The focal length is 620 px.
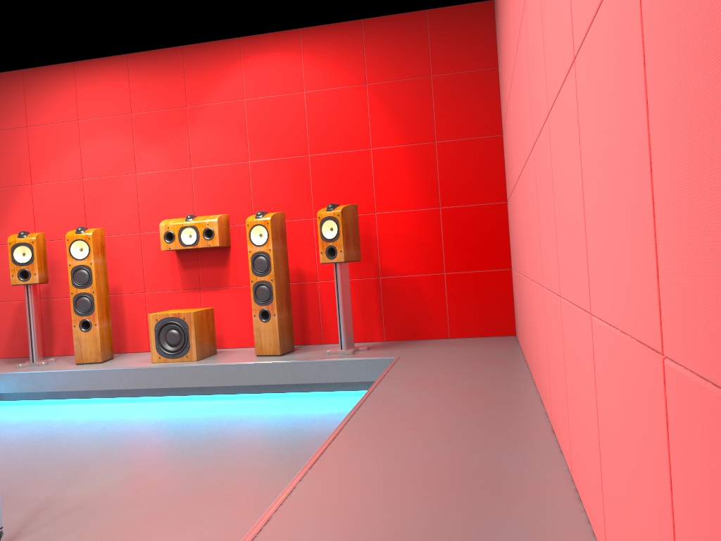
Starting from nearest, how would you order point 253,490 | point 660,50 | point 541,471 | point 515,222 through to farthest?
1. point 660,50
2. point 541,471
3. point 253,490
4. point 515,222

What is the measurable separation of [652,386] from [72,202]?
542cm

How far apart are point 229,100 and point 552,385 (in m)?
3.82

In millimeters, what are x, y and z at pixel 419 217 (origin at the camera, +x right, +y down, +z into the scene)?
(450, -407, 4778)

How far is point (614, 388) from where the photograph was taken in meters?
1.04

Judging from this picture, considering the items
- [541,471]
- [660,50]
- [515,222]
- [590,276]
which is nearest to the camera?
[660,50]

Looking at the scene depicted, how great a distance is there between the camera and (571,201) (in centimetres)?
138

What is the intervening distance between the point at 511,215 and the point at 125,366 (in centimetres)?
292

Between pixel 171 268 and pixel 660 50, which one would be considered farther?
pixel 171 268

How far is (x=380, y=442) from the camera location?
2.18 meters

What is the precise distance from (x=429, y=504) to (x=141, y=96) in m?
4.59

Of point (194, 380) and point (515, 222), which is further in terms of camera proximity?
point (194, 380)

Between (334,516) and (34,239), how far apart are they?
4.18 m

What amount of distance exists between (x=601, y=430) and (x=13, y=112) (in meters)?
5.74

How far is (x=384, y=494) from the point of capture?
5.56ft

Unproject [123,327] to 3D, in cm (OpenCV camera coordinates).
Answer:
(-201, 49, 529)

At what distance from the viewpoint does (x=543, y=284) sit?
2206mm

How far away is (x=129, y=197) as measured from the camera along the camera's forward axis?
524 cm

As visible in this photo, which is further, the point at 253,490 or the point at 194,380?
the point at 194,380

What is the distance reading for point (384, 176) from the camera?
15.8 ft

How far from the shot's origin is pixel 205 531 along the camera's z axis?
2.14m

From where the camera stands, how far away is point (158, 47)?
16.9 feet

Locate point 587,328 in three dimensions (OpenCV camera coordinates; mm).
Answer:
(464, 119, 1276)
